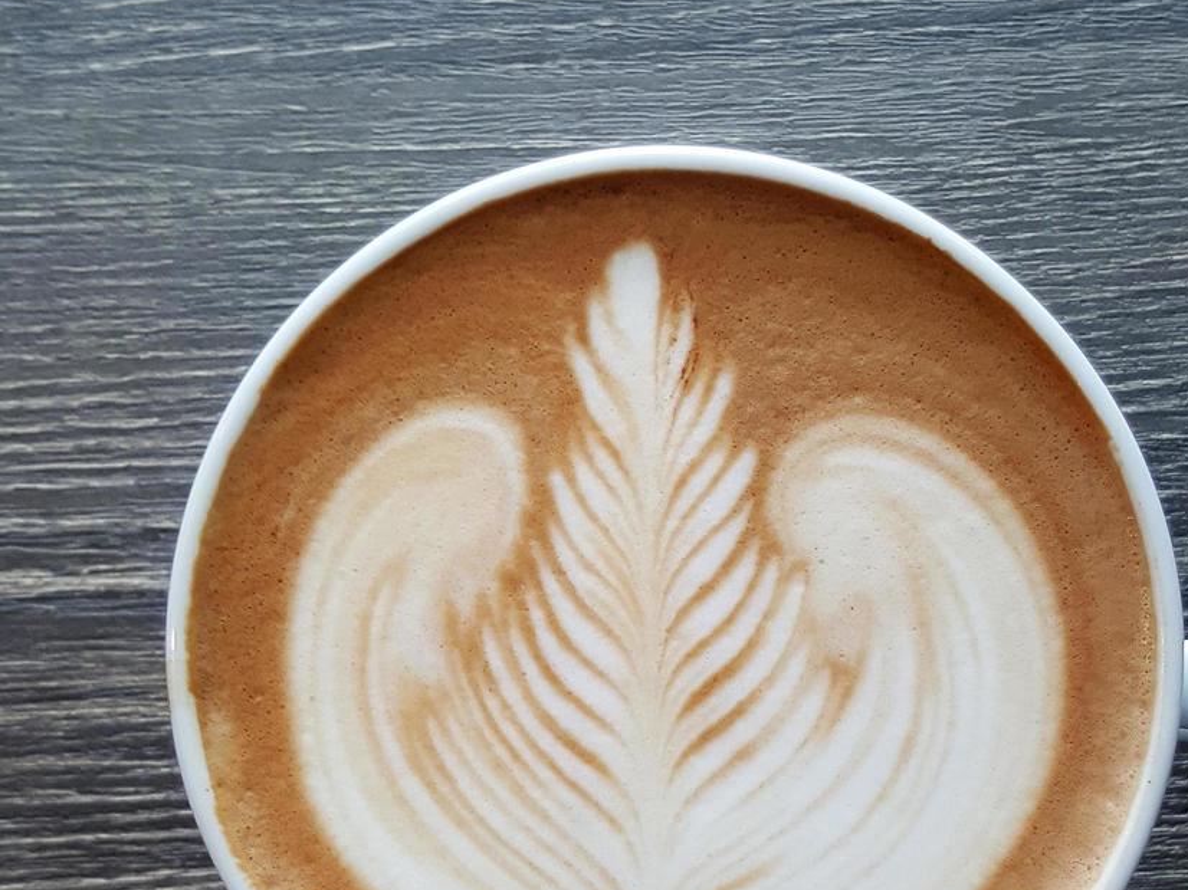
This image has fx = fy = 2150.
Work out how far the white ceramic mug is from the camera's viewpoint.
Close to 9.5 inches.
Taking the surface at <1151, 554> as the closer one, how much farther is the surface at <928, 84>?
That's about 1.4 inches.
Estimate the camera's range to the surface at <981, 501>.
Close to 9.3 inches.
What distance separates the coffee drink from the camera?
Depth: 9.4 inches.
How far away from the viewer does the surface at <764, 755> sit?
That's 9.4 inches.
